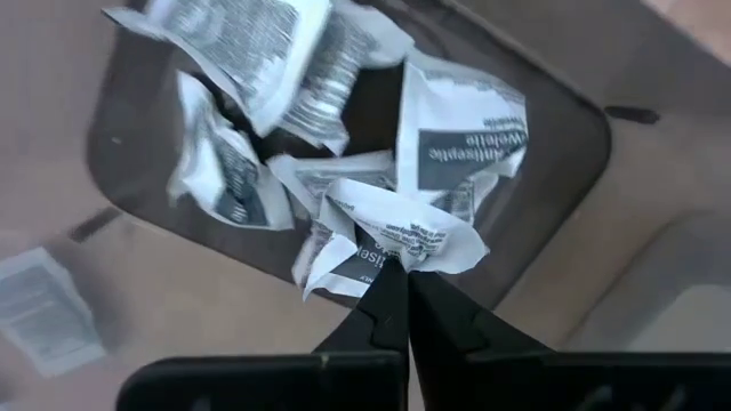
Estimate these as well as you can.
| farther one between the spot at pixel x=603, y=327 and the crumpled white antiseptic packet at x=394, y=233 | the spot at pixel x=603, y=327 |
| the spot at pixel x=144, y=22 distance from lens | 10.8 cm |
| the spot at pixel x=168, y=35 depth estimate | 10.7 cm |
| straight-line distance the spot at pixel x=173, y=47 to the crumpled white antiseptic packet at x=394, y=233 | 9.2 cm |
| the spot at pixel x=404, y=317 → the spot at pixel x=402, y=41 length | 8.3 cm |
